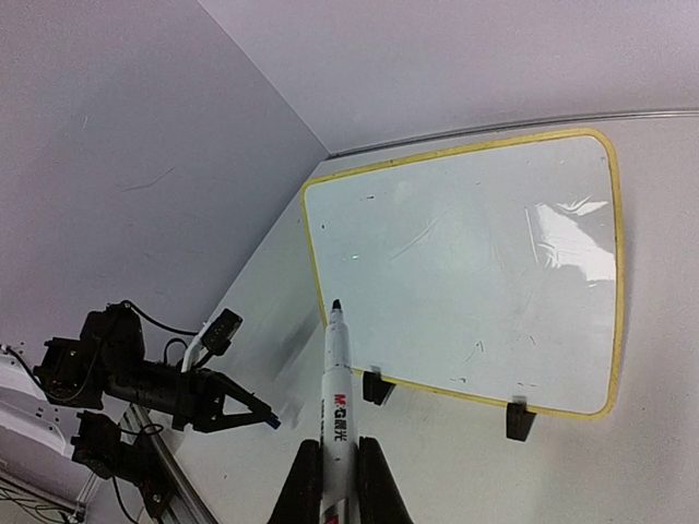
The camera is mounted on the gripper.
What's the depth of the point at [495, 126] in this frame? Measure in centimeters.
The depth is 59.8 cm.
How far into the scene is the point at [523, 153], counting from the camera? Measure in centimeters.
It's roughly 22.6 cm from the lens.
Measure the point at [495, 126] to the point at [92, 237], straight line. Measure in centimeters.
I'd say 77.1 cm.
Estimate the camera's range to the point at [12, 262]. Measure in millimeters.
Depth: 506 mm.
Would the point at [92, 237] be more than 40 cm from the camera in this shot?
Yes.
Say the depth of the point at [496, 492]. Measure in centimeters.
Maybe 25.4 cm.
